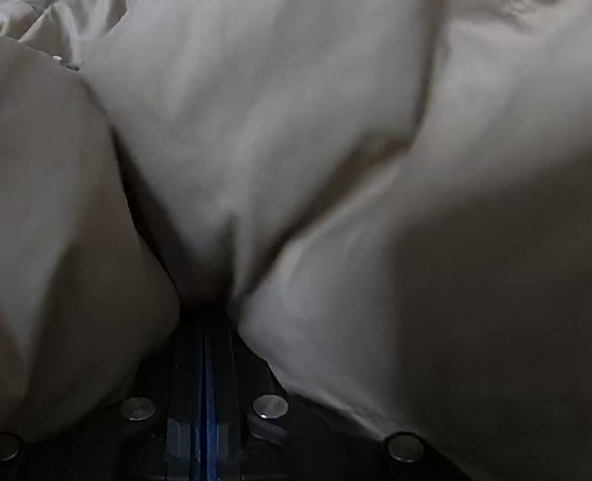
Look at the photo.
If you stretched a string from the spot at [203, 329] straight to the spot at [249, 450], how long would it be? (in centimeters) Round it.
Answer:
~4 centimeters
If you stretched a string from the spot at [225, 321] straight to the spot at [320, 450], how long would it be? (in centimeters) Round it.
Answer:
~5 centimeters
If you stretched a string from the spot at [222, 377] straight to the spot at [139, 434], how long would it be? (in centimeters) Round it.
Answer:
~2 centimeters
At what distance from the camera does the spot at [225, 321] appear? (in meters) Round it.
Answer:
~0.10 meters
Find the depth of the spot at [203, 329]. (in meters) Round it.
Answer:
~0.10 meters
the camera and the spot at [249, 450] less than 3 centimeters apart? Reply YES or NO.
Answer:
NO
